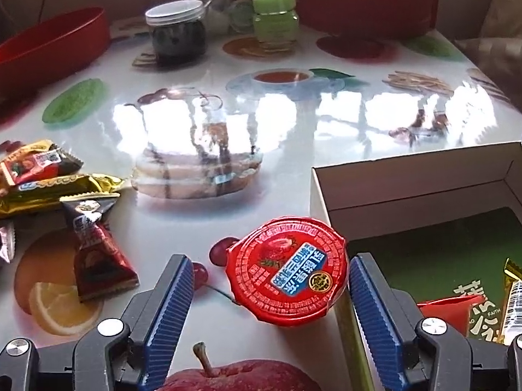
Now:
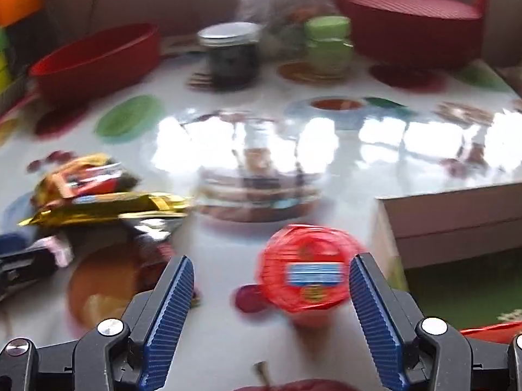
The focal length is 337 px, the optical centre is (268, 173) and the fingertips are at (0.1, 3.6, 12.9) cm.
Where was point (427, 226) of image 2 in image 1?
[372, 195]
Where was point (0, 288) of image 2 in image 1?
out of view
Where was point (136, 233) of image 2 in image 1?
[74, 215]
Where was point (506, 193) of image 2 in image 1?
[458, 159]
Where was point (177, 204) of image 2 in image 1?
[116, 184]
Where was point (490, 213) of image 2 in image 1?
[441, 181]
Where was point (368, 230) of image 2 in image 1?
[309, 201]
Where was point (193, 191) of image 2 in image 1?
[133, 171]
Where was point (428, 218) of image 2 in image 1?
[372, 186]
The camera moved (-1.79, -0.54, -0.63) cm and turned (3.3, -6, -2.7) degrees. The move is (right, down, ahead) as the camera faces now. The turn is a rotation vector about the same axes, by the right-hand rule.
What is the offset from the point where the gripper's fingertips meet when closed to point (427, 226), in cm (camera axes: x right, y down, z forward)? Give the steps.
Match in image 1: (372, 195)
Lens distortion: too large to triangulate
Estimated depth ≈ 18.9 cm
Right of the camera ≈ 9.7 cm
Down from the camera ≈ 3.3 cm
Offset = (right, down, depth) - fingertips = (9.7, 3.3, 18.9) - (0.1, 3.6, 12.9) = (9.6, -0.3, 6.0) cm
Between the fingers? no
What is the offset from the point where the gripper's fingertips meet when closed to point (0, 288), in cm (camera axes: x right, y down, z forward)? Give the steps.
Match in image 1: out of view, so can't triangulate
Estimated depth ≈ 12.7 cm
Right of the camera ≈ -14.1 cm
Down from the camera ≈ 6.0 cm
Offset = (right, down, depth) - fingertips = (-14.1, 6.0, 12.7) - (0.1, 3.6, 12.9) = (-14.2, 2.4, -0.2) cm
Between the fingers? no
